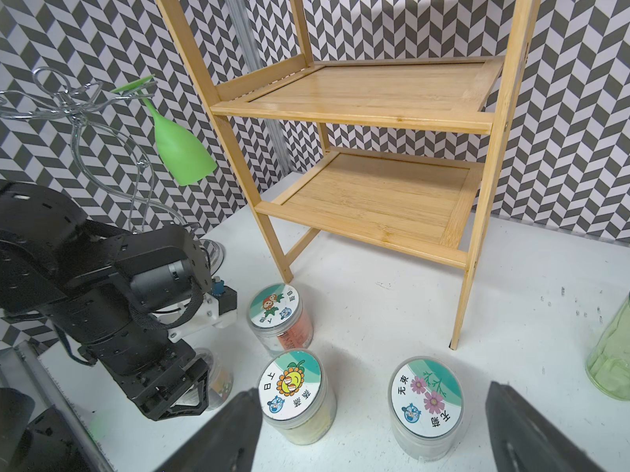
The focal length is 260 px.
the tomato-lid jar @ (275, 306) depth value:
15.7 inches.
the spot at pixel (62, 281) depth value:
9.8 inches.
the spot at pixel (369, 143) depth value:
26.7 inches.
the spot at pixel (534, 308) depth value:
14.9 inches.
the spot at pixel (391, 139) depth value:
24.9 inches.
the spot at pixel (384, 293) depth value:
18.4 inches.
